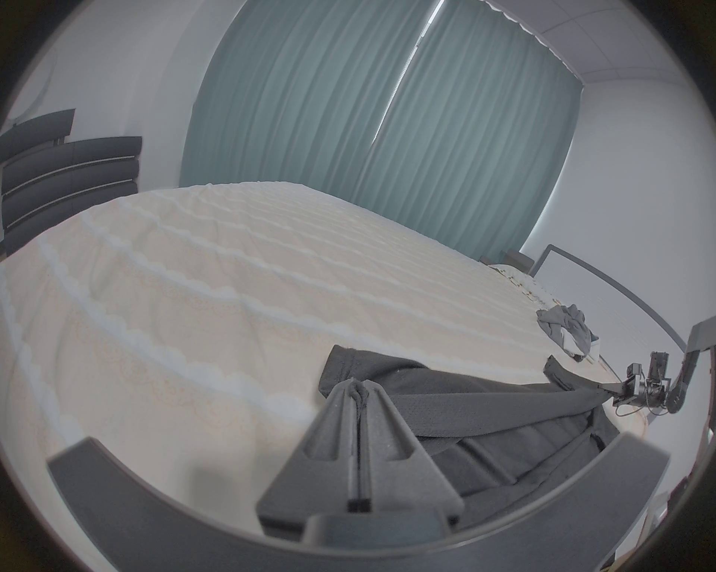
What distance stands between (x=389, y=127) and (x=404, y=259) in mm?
1318

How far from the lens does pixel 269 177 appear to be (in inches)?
53.63

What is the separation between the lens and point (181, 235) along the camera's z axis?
0.630 ft

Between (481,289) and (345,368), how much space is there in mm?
608

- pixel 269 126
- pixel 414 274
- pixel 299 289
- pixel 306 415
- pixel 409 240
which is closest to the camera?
pixel 306 415

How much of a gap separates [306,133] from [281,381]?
1.670 metres

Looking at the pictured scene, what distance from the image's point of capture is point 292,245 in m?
0.295

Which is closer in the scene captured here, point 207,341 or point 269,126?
point 207,341

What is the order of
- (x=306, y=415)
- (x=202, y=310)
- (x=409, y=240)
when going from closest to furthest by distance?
(x=306, y=415) < (x=202, y=310) < (x=409, y=240)

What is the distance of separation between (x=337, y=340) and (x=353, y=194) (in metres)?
1.479

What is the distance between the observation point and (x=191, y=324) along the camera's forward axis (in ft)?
0.375

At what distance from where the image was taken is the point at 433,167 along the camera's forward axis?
1297 millimetres

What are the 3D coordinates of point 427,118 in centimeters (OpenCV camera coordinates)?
(53.0, -125.3, 111.0)

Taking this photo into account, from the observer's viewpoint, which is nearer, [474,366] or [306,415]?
[306,415]

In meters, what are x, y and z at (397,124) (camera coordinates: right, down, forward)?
(0.299, -1.193, 1.157)

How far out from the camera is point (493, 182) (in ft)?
4.282

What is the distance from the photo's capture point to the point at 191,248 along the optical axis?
18.3 centimetres

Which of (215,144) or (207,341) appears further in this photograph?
(215,144)

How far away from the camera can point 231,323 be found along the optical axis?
0.132m

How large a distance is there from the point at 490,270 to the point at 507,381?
120.0 centimetres

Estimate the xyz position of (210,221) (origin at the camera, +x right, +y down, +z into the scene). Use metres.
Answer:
(-0.233, -0.104, 0.255)

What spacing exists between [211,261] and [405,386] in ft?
0.744

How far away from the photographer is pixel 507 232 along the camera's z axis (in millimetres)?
1527
